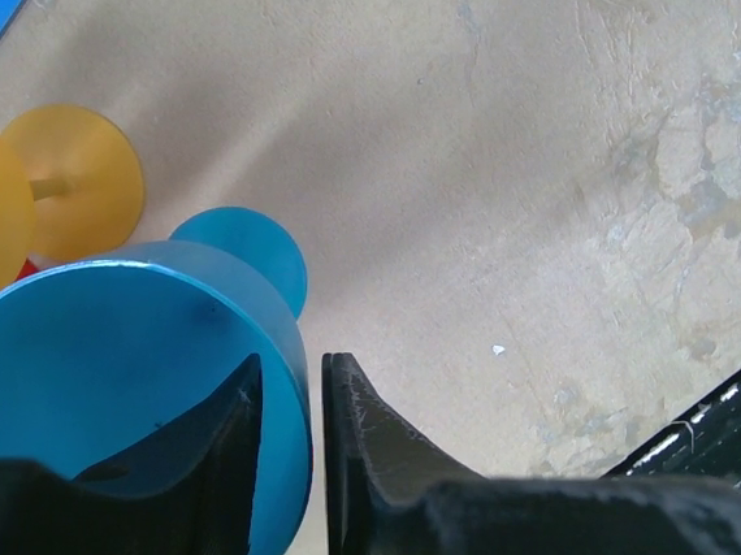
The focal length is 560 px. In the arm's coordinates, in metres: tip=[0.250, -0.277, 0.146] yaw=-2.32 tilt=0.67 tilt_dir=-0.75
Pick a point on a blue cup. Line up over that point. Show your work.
Blue cup: pixel (104, 343)
Where the gripper would land: (317, 276)
Error right in the picture ≈ -0.060 m
Error up in the picture ≈ 0.000 m
Picture right, in the arm's axes = (cos(yaw), sin(yaw)) = (cos(-2.32), sin(-2.32)) = (-0.681, -0.732)
Picture up, in the arm's axes = (-sin(yaw), cos(yaw)) = (0.732, -0.681)
Move = error right × picture right + error up × picture up = -0.060 × (-0.681, -0.732) + 0.000 × (0.732, -0.681) = (0.041, 0.044) m
Target = tip + move = (0.250, -0.277) + (0.041, 0.044) = (0.291, -0.233) m
Length of the move = √(0.041² + 0.044²) = 0.060 m
Lined up to begin with (within 0.02 m)? 0.060 ≥ 0.02, so no
